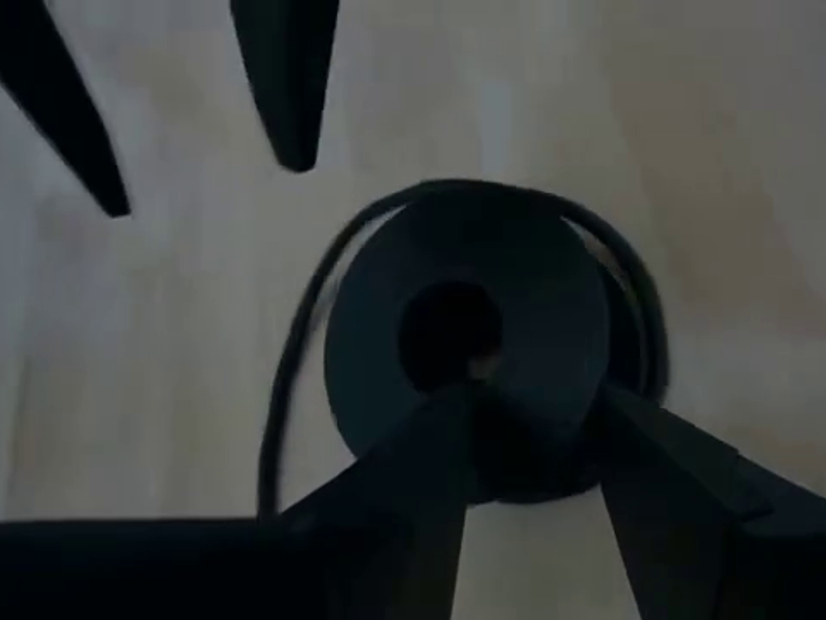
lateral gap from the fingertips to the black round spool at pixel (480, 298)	1 cm to the left
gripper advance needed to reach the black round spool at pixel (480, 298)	2 cm
